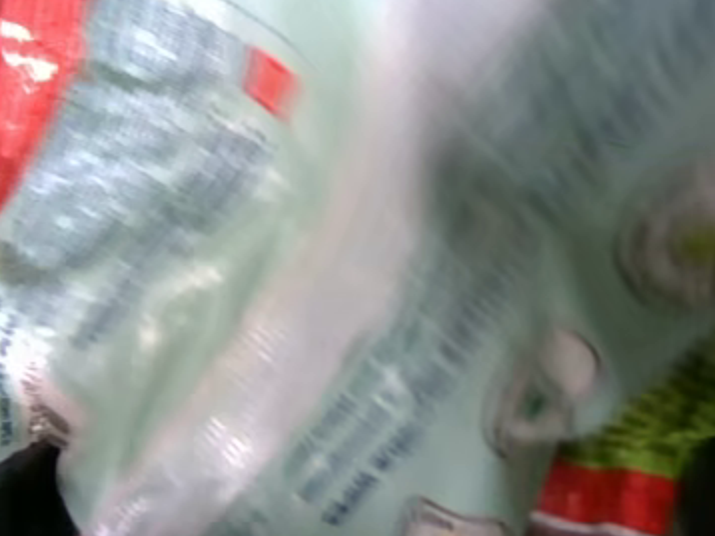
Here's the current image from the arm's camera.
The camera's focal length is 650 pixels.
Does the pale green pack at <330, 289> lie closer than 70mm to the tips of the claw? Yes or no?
yes

